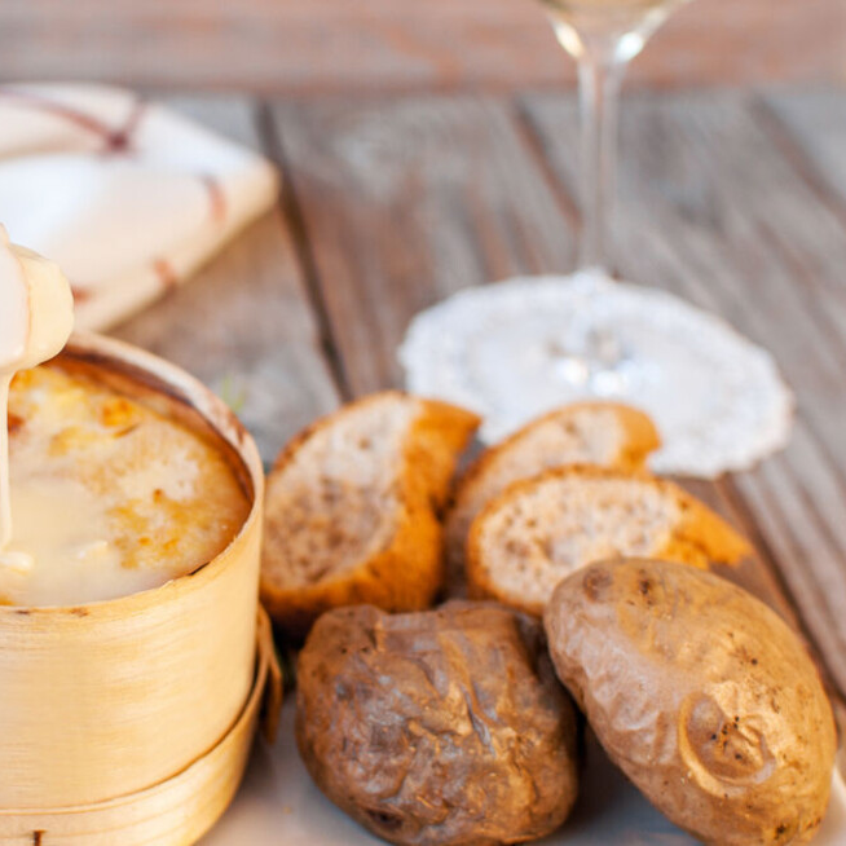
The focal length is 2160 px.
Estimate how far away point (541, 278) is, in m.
0.731
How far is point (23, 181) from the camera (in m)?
0.690
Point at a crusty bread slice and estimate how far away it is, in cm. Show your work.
Location: (586, 532)
Opposite edges: (467, 547), (715, 514)
Size in pixels = sqrt((715 - 467)^2 + (547 - 514)^2) = 250 px
Actual size ≈ 6.0 cm
Depth = focal length * actual size / size in pixels = 2160 * 6.0 / 250 = 51.8 cm
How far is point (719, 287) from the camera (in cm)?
72.7
